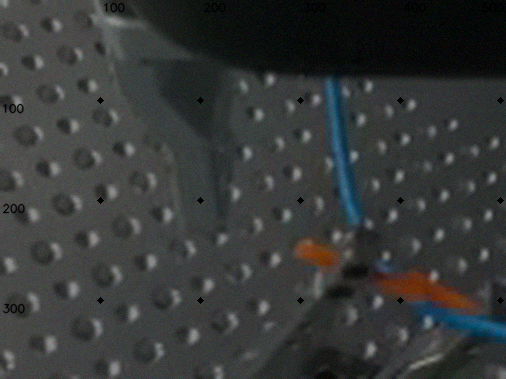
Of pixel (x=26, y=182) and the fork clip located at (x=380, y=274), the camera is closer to the fork clip located at (x=380, y=274).
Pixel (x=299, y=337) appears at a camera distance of 19.1 cm.
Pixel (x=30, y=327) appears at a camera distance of 32.6 cm.
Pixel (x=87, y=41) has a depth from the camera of 39.5 cm.
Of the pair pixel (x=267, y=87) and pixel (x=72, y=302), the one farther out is pixel (x=267, y=87).
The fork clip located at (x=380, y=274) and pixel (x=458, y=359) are 2.5 cm apart.
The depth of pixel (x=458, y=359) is 18.8 cm.
